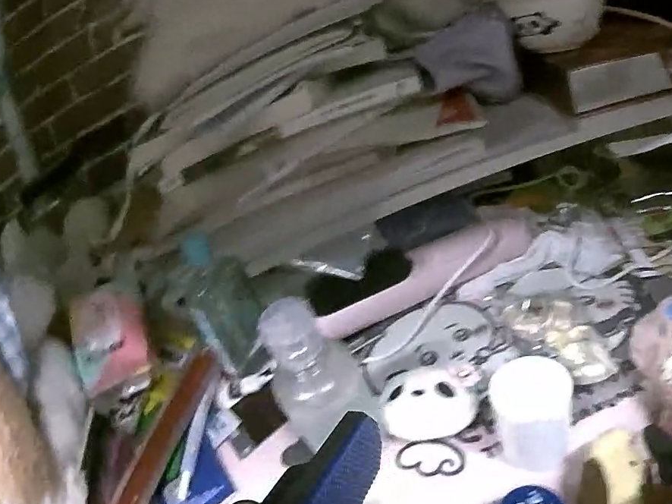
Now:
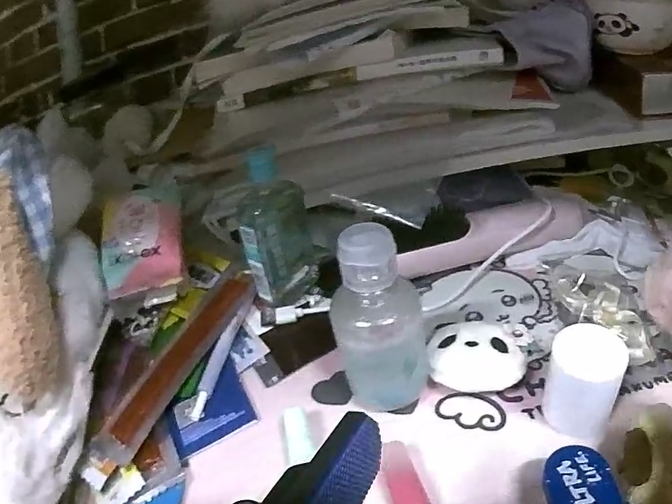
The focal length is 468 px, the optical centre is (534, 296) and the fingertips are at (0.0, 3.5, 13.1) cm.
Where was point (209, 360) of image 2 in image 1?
[188, 440]
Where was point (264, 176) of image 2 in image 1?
[202, 257]
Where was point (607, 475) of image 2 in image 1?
out of view
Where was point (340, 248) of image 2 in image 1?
[263, 330]
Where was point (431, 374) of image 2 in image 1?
[386, 427]
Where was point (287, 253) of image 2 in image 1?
[243, 323]
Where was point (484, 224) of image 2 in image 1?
[428, 260]
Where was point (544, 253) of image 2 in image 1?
[494, 278]
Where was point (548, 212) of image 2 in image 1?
[492, 235]
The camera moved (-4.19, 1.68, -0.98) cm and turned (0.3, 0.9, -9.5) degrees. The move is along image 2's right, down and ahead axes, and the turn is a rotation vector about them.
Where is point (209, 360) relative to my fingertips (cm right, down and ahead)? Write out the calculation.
Match in image 1: (188, 440)
Lens distortion: too large to triangulate
Depth ≈ 24.5 cm
Right of the camera ≈ -20.8 cm
Down from the camera ≈ 4.1 cm
From the fingertips = (right, down, depth) - fingertips = (-20.8, 4.1, 24.5) - (0.0, 3.5, 13.1) = (-20.8, 0.6, 11.4) cm
Between the fingers? no
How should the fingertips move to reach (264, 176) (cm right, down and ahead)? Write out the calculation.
Match in image 1: (202, 257)
Lens distortion: too large to triangulate
Depth ≈ 25.0 cm
Right of the camera ≈ -16.9 cm
Down from the camera ≈ -7.5 cm
From the fingertips = (right, down, depth) - fingertips = (-16.9, -7.5, 25.0) - (0.0, 3.5, 13.1) = (-16.9, -11.0, 11.9) cm
Between the fingers? no
